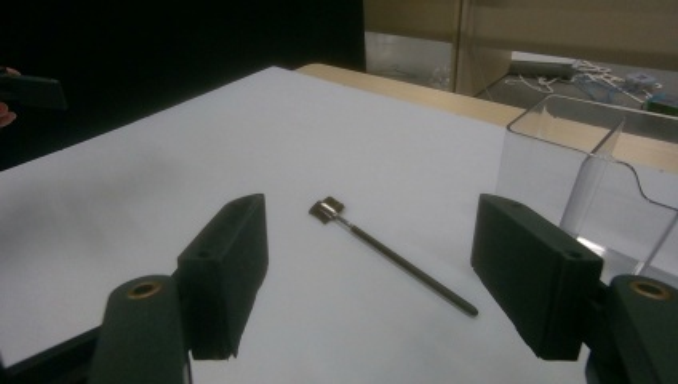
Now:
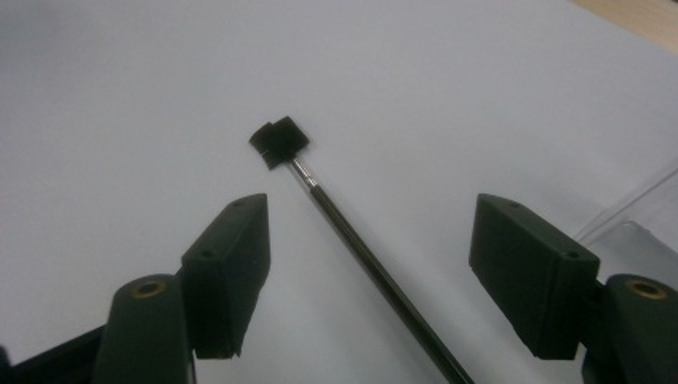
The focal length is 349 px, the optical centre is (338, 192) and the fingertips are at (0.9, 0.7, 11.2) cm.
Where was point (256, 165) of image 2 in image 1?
[314, 224]
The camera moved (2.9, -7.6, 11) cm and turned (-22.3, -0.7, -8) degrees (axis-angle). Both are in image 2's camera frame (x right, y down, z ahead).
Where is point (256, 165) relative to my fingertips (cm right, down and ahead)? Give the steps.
Match in image 1: (314, 224)
Lens distortion: small
Corrected for the turn = (314, 224) rotated by (22.3, 0.7, 8) degrees = (323, 82)
Disparity in y = 82 - 165 = -83 px
Pixels from centre = 82 - 192 = -110 px
Depth = (focal length * move down - pixels from centre * move ahead) / disparity = (349 * (-7.6) - (-110) * 11) / (-83) = (-2652.4 - (-1210)) / (-83) = -1442.4 / (-83) = 17.4 cm
Right of the camera = (x - centre x) * depth / focal length = (256 - 338) * 17.4 / 349 = -4.1 cm
Down from the camera = (y - centre y) * depth / focal length = (165 - 192) * 17.4 / 349 = -1.3 cm
From the fingertips = (right, down, depth) - fingertips = (-4.1, -1.3, 17.4) - (0.9, 0.7, 11.2) = (-5.0, -2.0, 6.2) cm
If I closed now, would that point be between the fingertips? no
